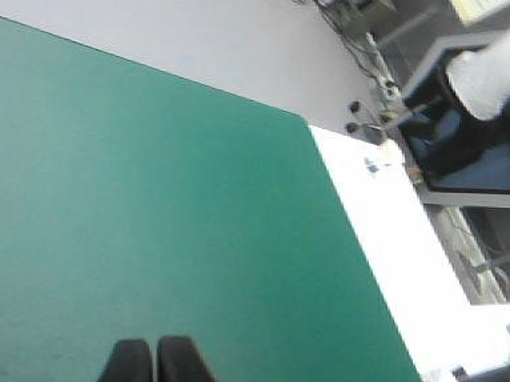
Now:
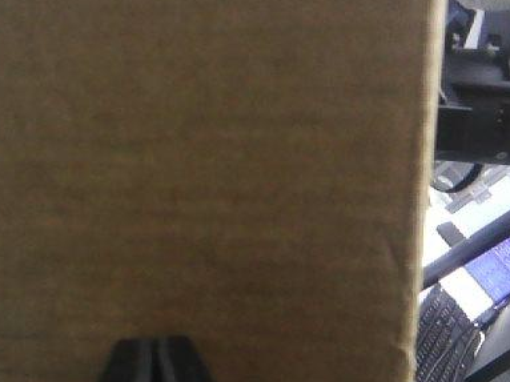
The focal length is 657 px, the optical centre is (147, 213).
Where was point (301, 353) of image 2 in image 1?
out of view
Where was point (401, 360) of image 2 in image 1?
out of view
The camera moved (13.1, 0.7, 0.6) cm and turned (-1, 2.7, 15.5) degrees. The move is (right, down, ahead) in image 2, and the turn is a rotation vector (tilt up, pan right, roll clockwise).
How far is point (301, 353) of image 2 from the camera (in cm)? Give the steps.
Same point in image 1: out of view, so can't triangulate
Depth by eye ≈ 11.5 cm
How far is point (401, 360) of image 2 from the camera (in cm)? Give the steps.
Same point in image 1: out of view, so can't triangulate
Depth by eye ≈ 11.3 cm
